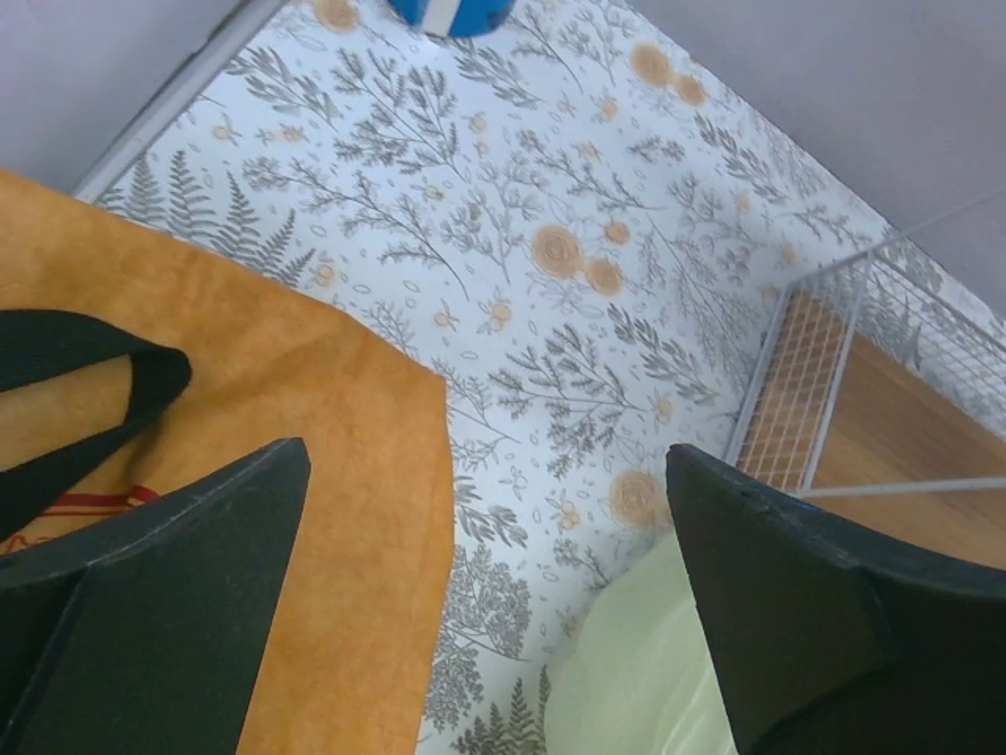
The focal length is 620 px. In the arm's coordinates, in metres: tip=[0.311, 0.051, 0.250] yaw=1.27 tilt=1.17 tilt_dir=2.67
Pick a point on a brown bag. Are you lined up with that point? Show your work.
Brown bag: pixel (285, 365)
Spot straight below the gripper: (375, 496)
Offset right in the image ≈ -0.041 m
Offset up in the image ≈ 0.059 m
Image right, in the arm's axes = (cos(yaw), sin(yaw)) = (cos(1.27), sin(1.27)) = (0.296, 0.955)
Image up, in the arm's axes = (-sin(yaw), cos(yaw)) = (-0.955, 0.296)
Move = offset right × image right + offset up × image up = -0.041 × (0.296, 0.955) + 0.059 × (-0.955, 0.296) = (-0.068, -0.022) m
Target = tip + move = (0.311, 0.051) + (-0.068, -0.022) = (0.243, 0.029) m
Distance to move = √((-0.068)² + (-0.022)²) = 0.071 m
Lined up (within 0.02 m)? 0.071 ≥ 0.02, so no
